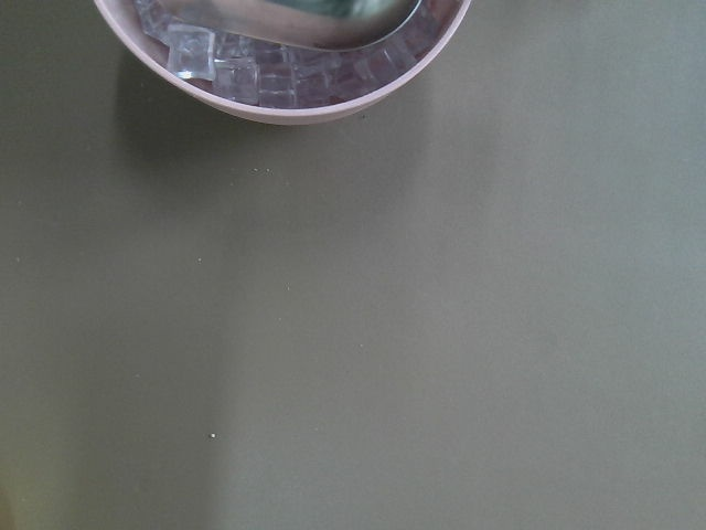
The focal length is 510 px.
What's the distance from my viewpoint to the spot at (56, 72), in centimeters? 32.3cm.
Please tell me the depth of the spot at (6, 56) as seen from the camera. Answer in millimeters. The camera is 320mm from the spot at (6, 56).
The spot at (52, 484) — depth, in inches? Around 12.3in.
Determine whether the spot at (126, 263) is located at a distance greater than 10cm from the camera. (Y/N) Y
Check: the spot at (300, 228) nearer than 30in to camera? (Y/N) Y
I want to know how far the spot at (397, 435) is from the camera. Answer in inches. 13.2in from the camera.
